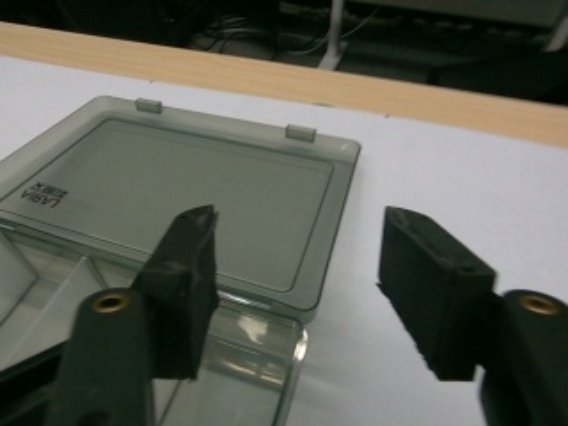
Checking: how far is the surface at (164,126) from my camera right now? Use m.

~0.285 meters

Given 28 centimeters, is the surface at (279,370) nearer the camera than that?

yes

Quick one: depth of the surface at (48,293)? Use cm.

~19.3 centimeters

